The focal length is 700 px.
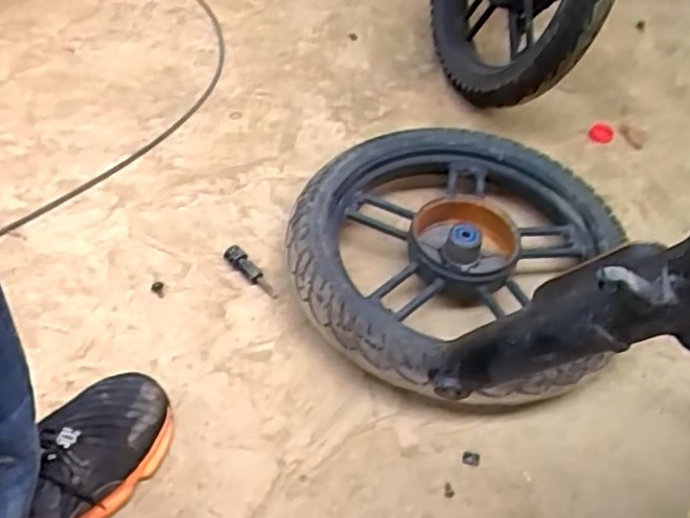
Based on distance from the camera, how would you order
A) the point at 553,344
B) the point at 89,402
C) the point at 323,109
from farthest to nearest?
the point at 323,109, the point at 89,402, the point at 553,344

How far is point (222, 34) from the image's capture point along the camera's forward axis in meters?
1.137

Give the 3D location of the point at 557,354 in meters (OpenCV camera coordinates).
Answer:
(0.104, 0.047, 0.342)

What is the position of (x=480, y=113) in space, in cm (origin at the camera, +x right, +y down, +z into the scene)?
(20.1, -21.7, 103.5)

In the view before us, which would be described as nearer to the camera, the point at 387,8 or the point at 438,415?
the point at 438,415

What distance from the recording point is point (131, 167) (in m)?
0.914

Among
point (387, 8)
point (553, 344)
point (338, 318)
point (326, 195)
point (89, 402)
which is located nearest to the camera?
point (553, 344)

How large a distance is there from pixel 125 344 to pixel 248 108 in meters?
0.428

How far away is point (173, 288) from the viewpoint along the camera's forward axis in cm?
78.4

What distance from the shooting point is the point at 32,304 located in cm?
75.9

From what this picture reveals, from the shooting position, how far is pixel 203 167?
925 millimetres

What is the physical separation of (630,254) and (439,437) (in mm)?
409

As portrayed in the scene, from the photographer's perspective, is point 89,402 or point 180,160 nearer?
point 89,402

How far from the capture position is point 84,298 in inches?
30.12

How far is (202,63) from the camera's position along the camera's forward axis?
42.64 inches

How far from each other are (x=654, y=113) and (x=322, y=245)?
0.652 m

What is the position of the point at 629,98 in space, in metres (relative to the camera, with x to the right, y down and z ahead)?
(0.443, -0.250, 1.085)

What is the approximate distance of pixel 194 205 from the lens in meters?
0.872

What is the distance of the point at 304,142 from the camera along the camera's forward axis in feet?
3.144

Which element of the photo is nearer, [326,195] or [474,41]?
[326,195]

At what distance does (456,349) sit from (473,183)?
523mm

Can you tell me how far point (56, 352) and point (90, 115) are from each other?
1.333 ft

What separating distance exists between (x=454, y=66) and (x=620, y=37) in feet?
1.211
